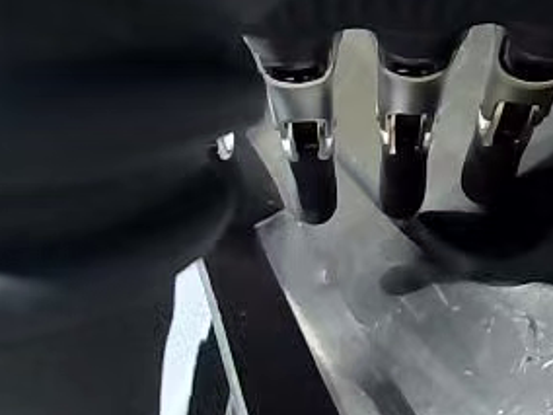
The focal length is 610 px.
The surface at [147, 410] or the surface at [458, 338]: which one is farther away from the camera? surface at [458, 338]
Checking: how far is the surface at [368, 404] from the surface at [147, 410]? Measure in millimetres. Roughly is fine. 134
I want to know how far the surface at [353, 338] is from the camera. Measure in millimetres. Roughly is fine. 222
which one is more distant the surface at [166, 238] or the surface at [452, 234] surface at [452, 234]
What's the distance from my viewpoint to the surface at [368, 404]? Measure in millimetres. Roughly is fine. 200
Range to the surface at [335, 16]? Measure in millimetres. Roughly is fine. 84
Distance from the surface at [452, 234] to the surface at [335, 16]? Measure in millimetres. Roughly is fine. 130
